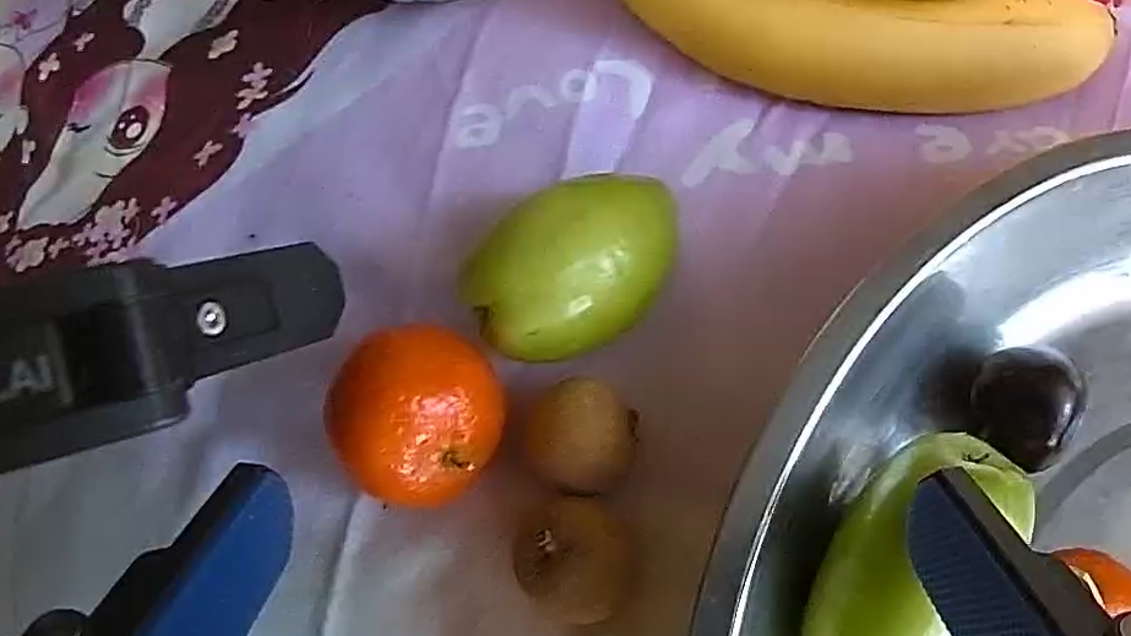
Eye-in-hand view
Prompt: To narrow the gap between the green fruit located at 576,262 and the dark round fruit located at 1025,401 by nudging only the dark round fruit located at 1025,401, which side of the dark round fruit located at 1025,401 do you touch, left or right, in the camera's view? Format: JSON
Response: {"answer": "right"}

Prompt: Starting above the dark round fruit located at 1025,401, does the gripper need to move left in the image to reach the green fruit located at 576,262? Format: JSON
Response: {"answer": "yes"}

